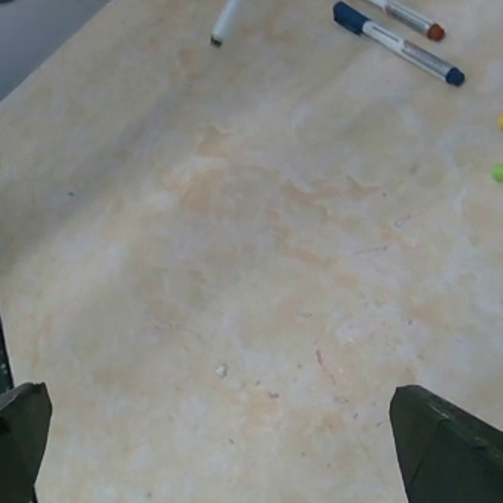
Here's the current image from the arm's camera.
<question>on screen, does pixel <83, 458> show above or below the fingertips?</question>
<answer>below</answer>
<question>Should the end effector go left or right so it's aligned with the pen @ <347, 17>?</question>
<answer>right</answer>
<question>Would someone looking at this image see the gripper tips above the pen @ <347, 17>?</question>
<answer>no</answer>
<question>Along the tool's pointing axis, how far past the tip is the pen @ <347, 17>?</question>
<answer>~15.1 inches</answer>
